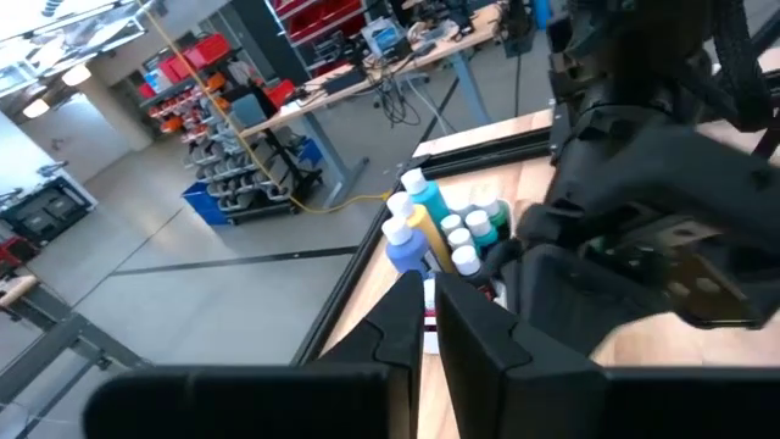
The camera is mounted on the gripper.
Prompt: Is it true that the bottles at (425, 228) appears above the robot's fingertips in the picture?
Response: yes

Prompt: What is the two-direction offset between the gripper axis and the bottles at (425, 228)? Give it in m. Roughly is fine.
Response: 0.03 right / 0.11 down

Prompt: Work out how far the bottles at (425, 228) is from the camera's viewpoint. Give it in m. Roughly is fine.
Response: 0.48

